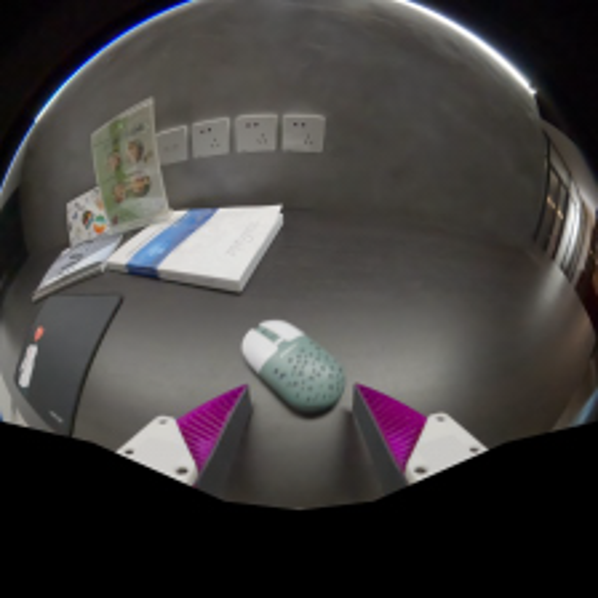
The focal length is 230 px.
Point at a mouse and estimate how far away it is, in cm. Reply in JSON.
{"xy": [303, 372], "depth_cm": 19.1}
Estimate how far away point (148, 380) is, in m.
0.19
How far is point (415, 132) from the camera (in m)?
0.39
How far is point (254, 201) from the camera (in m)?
0.51
